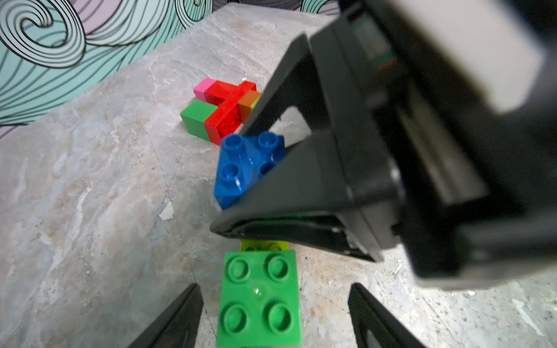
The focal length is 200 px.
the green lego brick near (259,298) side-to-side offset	0.7 cm to the left
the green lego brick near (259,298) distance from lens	8.7 cm
